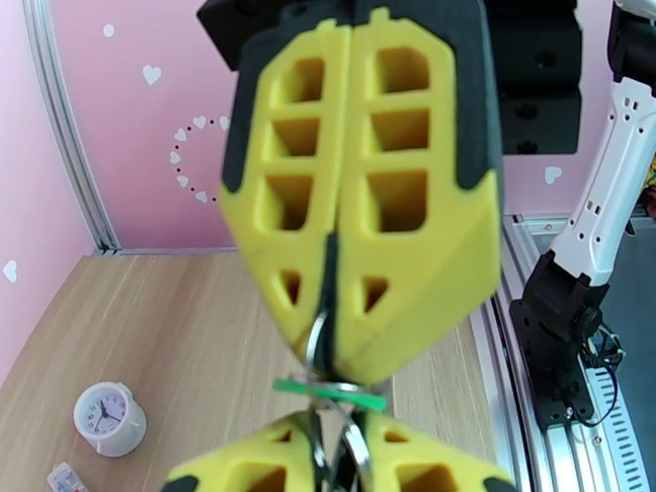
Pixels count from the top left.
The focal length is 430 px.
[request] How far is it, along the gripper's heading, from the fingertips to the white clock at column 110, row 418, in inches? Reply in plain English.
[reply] The forward offset of the white clock at column 110, row 418 from the gripper's fingertips along the gripper's pointing direction is 7.5 in.
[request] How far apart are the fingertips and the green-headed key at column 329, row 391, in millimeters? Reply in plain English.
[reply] The gap between the jaw tips and the green-headed key at column 329, row 391 is about 35 mm.
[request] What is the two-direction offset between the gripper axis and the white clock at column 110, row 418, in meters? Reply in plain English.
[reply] The sideways and vertical offset from the gripper's axis to the white clock at column 110, row 418 is 0.269 m left and 0.305 m down.
